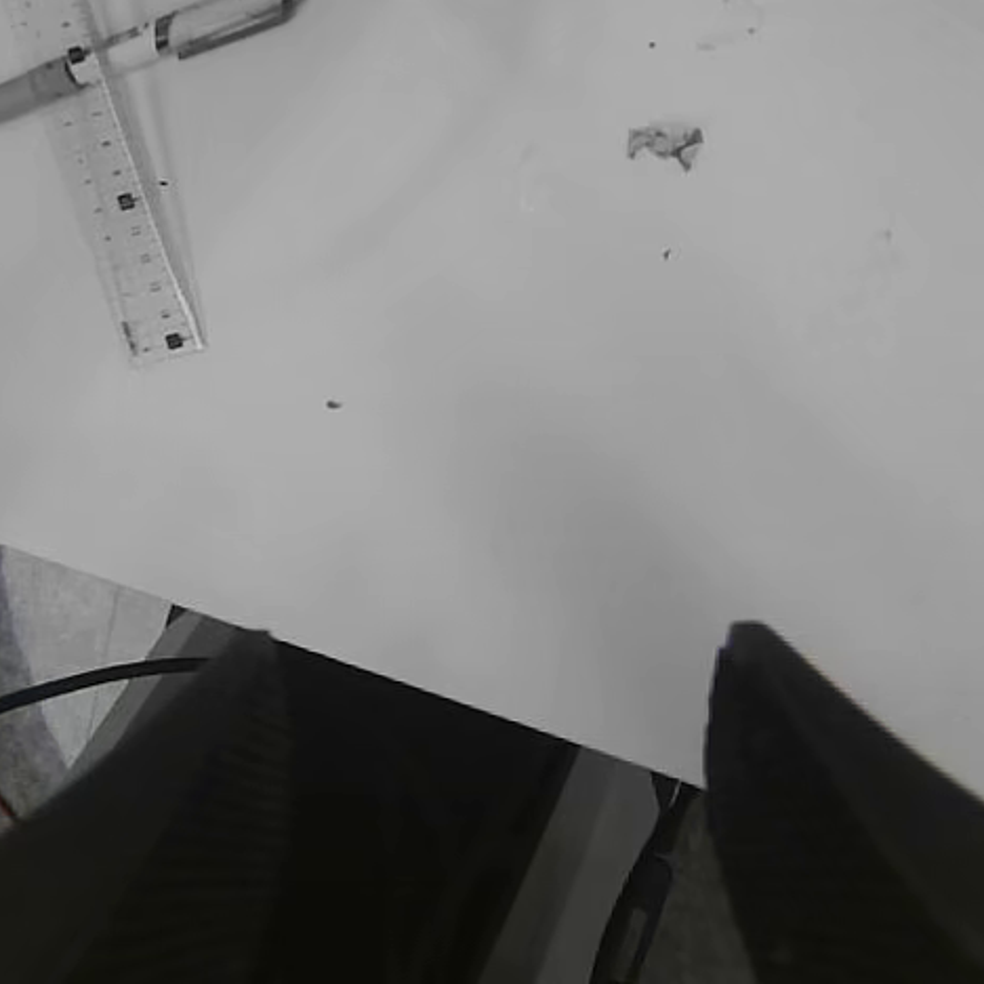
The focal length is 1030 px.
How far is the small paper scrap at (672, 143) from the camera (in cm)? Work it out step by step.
Real size ~ 2.2 cm
Opposite edges: (630, 133), (697, 150)
Apparent size = sqrt((697 - 630)**2 + (150 - 133)**2) = 69 px
Depth = focal length * real size / apparent size = 1030 * 2.2 / 69 = 32.8 cm
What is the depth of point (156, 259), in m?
0.363
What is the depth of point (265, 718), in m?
0.106
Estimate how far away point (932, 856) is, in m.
0.073
